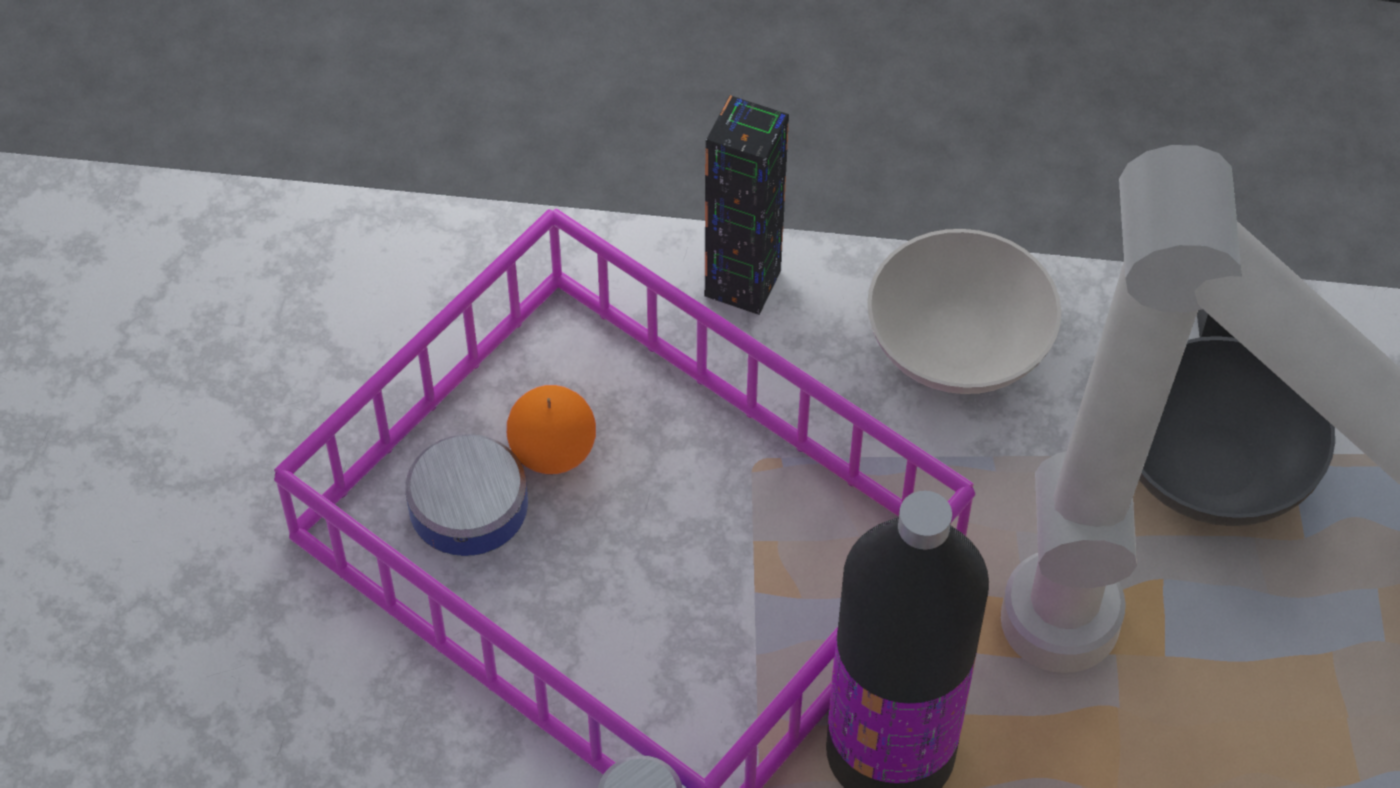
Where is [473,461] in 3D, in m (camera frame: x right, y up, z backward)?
(-0.160, -0.048, -1.844)

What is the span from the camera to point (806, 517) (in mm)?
1860

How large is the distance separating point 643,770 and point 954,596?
228 millimetres

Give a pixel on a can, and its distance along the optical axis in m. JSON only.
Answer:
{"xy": [466, 495], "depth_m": 1.828}

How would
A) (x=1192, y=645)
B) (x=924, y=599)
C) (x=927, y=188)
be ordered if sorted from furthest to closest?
(x=927, y=188)
(x=1192, y=645)
(x=924, y=599)

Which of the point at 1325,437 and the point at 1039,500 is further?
the point at 1325,437

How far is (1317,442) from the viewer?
1860mm

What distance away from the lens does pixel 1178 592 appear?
5.996 ft

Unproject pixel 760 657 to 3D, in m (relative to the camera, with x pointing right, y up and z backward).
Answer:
(0.042, -0.182, -1.798)

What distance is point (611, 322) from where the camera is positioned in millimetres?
1944

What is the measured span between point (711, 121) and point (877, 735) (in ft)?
5.24

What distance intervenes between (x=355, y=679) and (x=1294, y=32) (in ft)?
6.08

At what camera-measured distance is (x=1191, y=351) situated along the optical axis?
6.201 ft

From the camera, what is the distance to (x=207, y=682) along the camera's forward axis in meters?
1.79

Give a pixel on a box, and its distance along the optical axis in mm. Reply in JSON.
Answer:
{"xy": [744, 203], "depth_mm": 1850}

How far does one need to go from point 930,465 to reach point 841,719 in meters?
0.20

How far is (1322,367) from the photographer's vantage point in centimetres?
141.4

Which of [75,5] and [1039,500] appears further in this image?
[75,5]

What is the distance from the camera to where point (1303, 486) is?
1.84 metres
